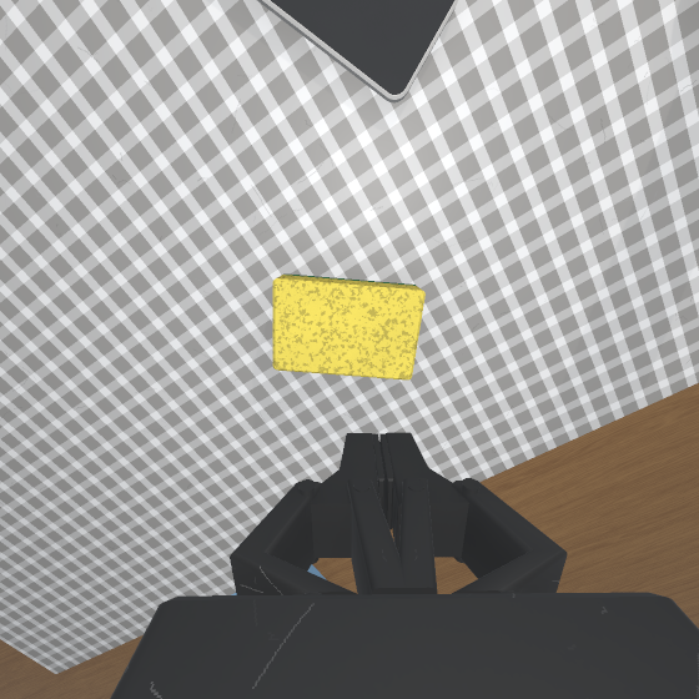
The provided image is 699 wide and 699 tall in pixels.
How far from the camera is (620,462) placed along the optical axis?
1.196 m

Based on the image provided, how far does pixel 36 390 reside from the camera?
0.286 m

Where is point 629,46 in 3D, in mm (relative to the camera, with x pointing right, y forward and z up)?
(178, 200, 193)

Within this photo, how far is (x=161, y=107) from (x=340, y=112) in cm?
12.1

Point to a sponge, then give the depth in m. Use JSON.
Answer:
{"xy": [346, 326], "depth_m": 0.231}

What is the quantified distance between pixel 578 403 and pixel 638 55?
25.4cm

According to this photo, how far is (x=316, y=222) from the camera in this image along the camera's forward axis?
0.236 m

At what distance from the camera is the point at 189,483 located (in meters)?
0.321

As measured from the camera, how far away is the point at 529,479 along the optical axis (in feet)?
4.024

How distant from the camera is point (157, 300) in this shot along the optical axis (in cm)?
25.7

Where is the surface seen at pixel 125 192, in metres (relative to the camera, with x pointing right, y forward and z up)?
(-0.164, 0.230, 0.115)

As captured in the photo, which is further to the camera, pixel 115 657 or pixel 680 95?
pixel 115 657

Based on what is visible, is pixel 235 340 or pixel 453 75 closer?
pixel 453 75

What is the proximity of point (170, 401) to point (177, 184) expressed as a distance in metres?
0.183

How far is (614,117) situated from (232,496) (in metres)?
0.446

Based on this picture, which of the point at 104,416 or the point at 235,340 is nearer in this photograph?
the point at 235,340

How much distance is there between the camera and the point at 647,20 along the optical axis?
0.196 meters

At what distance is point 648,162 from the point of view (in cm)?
22.2
